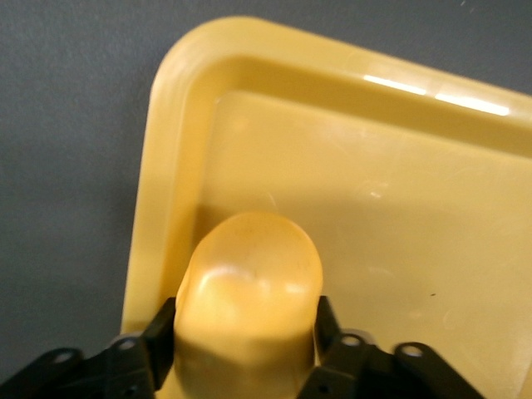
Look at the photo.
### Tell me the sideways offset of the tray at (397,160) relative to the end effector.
8.0 centimeters to the right

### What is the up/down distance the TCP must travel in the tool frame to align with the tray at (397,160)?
8.4 centimeters up

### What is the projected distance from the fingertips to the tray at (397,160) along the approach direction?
1.7 centimeters

